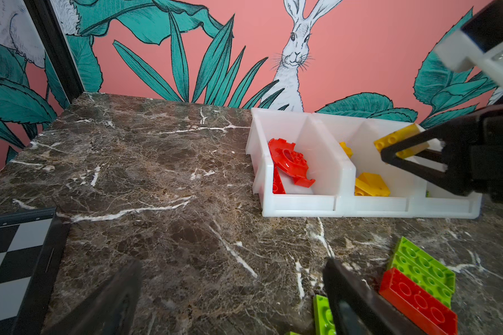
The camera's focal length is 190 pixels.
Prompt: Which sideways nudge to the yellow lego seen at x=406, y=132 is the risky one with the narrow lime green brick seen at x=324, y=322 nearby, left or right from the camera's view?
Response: left

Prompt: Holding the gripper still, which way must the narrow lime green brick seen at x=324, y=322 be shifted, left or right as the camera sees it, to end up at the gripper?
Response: left

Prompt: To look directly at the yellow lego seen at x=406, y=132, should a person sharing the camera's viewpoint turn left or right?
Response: right

